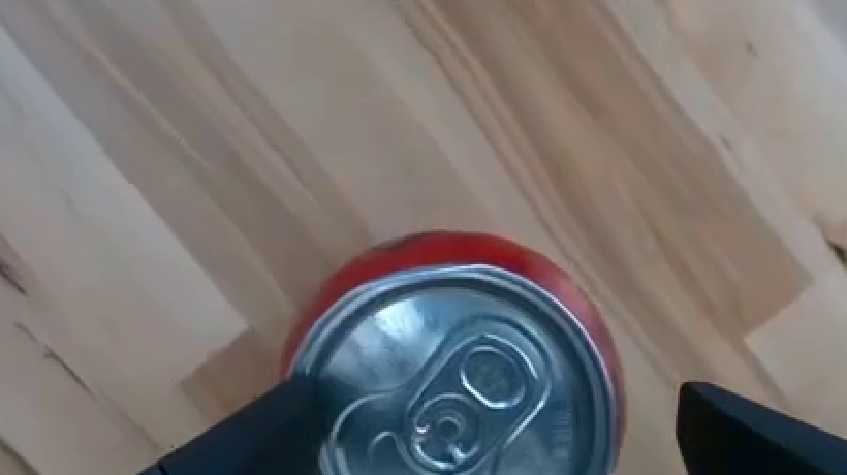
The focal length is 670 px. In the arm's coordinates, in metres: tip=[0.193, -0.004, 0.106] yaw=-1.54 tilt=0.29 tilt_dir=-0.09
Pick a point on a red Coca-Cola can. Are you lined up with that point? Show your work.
Red Coca-Cola can: pixel (449, 416)
Going straight down, the gripper lands at: (516, 408)
Gap right in the picture ≈ -0.011 m
Gap up in the picture ≈ -0.001 m
Picture right, in the arm's axes = (cos(yaw), sin(yaw)) = (cos(-1.54), sin(-1.54)) = (0.031, -1.000)
Picture up, in the arm's axes = (-sin(yaw), cos(yaw)) = (1.000, 0.031)
Move = gap right · picture right + gap up · picture up = -0.011 · (0.031, -1.000) + (-0.001) · (1.000, 0.031) = (-0.001, 0.011) m
New position = tip + move = (0.193, -0.004) + (-0.001, 0.011) = (0.192, 0.007) m
Length of the move = √((-0.001)² + 0.011²) = 0.011 m
Lined up (within 0.02 m)? 0.011 < 0.02, so yes
